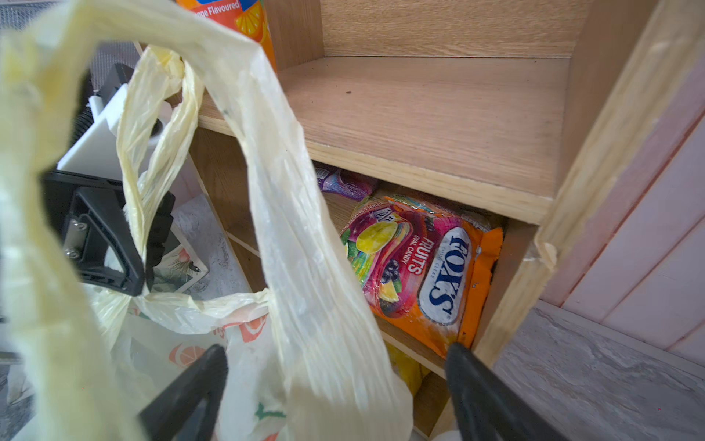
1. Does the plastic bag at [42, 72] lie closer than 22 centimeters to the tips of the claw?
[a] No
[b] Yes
[b]
